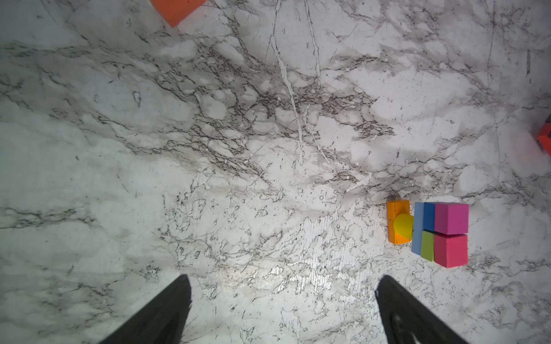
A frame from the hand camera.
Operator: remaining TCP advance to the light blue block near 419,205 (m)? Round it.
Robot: Around 0.14 m.
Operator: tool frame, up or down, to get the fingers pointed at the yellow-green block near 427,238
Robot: Down.
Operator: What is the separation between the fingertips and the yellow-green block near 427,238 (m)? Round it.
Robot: Around 0.22 m.
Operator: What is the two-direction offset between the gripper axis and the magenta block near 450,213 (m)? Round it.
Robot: Right: 0.18 m, down: 0.04 m.
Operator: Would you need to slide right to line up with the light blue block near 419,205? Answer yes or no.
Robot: Yes.
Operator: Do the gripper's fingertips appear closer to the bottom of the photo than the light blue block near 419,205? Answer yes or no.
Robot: Yes.
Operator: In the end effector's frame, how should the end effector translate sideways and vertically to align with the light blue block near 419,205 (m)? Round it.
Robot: Right: 0.17 m, down: 0.05 m.
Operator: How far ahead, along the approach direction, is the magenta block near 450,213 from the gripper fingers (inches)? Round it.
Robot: Around 4 in.
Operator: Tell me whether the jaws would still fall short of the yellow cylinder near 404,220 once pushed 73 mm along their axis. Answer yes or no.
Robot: Yes.
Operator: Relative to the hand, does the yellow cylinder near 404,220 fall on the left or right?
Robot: Right.
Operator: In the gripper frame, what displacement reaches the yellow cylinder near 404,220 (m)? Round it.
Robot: Right: 0.17 m, down: 0.08 m, forward: 0.15 m.
